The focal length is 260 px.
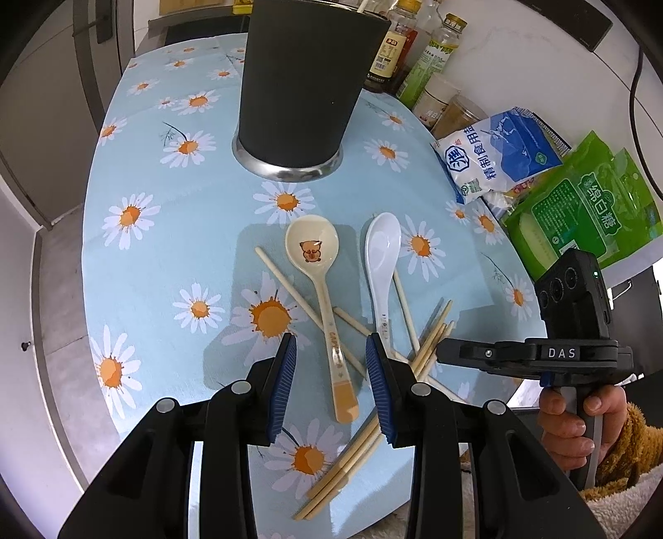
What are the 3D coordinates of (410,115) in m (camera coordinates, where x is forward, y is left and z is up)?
(0.342, -0.126, 0.262)

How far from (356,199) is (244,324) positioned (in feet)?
0.504

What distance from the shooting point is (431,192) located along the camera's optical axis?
0.278 m

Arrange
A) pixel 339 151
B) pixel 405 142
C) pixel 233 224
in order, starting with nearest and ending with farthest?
pixel 233 224, pixel 339 151, pixel 405 142

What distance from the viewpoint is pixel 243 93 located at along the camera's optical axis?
0.541 feet

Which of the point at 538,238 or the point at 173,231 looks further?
the point at 538,238

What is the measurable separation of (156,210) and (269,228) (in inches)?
4.19

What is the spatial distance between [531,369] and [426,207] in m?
0.199

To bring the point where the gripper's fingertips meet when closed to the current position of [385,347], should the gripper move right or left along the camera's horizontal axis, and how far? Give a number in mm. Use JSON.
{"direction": "right", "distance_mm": 40}

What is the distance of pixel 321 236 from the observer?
201 millimetres

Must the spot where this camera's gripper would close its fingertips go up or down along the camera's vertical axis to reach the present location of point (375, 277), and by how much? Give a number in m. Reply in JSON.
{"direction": "up", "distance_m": 0.035}

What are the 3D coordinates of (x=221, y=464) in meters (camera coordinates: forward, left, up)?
(0.046, 0.028, -0.046)

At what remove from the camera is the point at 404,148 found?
301mm

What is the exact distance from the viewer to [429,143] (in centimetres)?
32.7

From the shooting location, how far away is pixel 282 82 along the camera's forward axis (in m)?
0.140

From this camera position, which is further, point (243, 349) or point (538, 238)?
point (538, 238)

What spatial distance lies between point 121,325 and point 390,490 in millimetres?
239

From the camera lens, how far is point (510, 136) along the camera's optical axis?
240 mm

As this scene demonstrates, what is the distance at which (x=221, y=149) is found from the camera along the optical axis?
22.2 centimetres

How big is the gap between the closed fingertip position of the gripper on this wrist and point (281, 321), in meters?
0.058

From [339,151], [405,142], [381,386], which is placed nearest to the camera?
[381,386]

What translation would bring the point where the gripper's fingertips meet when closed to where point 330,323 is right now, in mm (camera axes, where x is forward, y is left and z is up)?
(43, 1, 3)

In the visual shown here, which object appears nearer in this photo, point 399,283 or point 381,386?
point 381,386

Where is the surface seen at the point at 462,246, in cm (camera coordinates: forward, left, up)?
(25.7, -14.3, 3.4)

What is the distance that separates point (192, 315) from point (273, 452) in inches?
4.34

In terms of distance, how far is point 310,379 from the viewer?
0.544 feet
